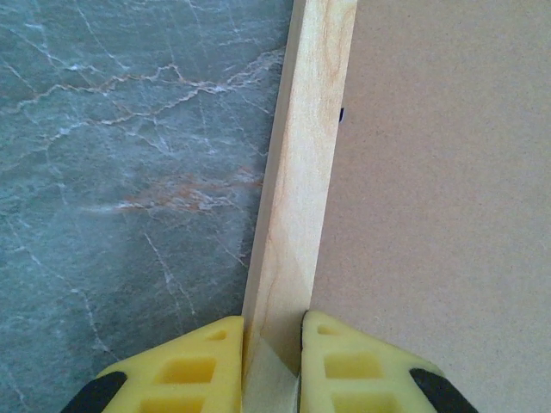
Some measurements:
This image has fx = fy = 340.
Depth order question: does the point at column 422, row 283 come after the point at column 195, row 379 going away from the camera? Yes.
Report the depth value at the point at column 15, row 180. 3.4 inches.
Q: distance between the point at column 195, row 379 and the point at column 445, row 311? 3.6 inches.
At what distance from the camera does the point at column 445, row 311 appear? 4.7 inches.
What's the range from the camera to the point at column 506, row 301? 5.0 inches.
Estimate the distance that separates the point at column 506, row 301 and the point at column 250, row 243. 4.0 inches.
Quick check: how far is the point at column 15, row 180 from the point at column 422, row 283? 5.0 inches.
